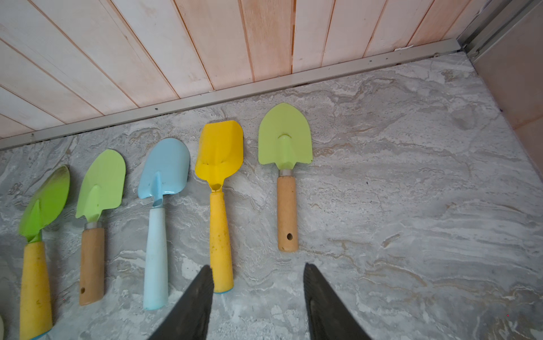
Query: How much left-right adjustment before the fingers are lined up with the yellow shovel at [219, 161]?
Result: Left 5.3 cm
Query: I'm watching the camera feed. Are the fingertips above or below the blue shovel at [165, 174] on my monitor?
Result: Below
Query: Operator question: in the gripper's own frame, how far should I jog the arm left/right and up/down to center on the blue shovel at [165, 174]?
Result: Left 12.8 cm and down 3.1 cm
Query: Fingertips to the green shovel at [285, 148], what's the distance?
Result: 17.2 cm
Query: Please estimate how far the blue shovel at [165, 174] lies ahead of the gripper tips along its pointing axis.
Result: 15.7 cm
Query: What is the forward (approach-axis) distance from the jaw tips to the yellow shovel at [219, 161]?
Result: 15.2 cm
